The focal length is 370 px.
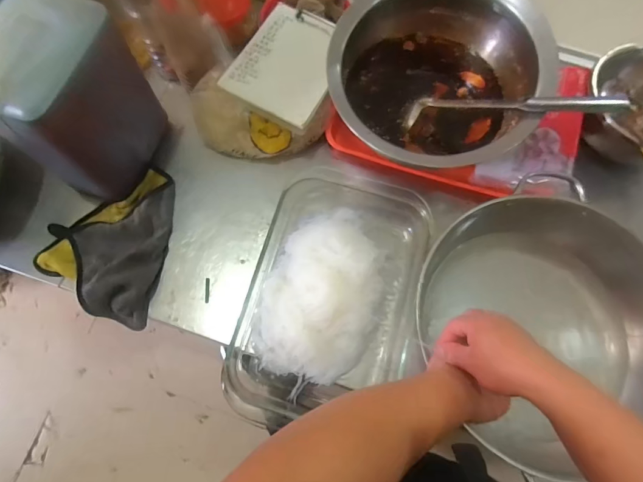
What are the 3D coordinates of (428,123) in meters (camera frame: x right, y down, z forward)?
(0.172, -0.190, 0.609)

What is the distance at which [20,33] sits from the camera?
0.42 metres

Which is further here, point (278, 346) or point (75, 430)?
point (75, 430)

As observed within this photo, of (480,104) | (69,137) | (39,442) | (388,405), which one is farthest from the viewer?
(39,442)

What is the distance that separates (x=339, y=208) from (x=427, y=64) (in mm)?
287

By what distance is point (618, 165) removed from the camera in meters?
0.66

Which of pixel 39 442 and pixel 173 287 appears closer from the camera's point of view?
pixel 173 287

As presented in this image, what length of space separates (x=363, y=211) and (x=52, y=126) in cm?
44.3

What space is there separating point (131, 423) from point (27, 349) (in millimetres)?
456

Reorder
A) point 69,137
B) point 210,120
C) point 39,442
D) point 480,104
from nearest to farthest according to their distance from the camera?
point 69,137, point 480,104, point 210,120, point 39,442

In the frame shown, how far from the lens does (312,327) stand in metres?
0.52

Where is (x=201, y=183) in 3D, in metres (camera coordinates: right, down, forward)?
(-0.210, -0.099, 0.648)

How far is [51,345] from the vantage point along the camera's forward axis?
1.30 metres

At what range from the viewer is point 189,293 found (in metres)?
0.59

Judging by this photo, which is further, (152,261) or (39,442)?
(39,442)

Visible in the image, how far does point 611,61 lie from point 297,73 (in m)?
0.52

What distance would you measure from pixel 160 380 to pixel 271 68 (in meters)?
1.12

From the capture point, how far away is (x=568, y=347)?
23.05 inches

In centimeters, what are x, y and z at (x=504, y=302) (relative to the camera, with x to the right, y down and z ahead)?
(28.8, 9.7, 59.3)

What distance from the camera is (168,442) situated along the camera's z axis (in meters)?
1.24

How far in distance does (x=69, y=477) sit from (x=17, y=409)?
285 mm

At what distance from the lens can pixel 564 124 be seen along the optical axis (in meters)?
0.60

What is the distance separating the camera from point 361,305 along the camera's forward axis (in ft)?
1.78
